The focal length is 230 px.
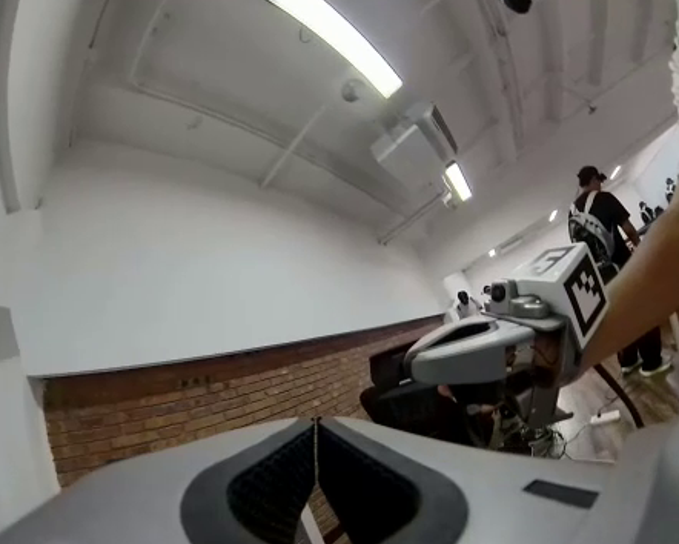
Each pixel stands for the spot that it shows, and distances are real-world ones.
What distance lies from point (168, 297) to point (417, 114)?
8.849 ft

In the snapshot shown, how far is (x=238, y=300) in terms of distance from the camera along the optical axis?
1557mm

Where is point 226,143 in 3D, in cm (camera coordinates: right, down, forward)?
(-104.2, -125.6, 194.6)

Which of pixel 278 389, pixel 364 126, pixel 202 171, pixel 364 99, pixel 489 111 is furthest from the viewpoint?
pixel 489 111

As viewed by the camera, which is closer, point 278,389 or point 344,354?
point 278,389

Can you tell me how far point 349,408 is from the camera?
1.856 meters

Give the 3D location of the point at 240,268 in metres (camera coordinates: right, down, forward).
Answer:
(-0.770, -0.041, 1.709)

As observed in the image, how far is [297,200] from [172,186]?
1.511 m

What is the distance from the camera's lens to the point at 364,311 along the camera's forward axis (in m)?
2.678

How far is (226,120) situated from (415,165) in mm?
2039

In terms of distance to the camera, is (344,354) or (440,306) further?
(440,306)

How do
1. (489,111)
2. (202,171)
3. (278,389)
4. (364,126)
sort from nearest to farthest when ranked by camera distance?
(278,389) < (202,171) < (364,126) < (489,111)

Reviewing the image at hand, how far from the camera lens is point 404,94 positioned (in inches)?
92.98

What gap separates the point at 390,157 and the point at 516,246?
12.628 ft

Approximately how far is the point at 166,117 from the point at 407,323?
387.3 cm

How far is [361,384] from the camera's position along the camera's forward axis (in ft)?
6.983

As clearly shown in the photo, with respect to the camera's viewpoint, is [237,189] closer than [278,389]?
No

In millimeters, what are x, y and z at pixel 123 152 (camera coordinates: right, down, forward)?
(-1719, -1046, 1355)

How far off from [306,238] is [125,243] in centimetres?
175.0

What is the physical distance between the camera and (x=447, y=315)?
485.2 centimetres

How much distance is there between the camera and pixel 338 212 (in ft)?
11.513

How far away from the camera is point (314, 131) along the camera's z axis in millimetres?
2397

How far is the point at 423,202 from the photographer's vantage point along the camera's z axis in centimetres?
418.7
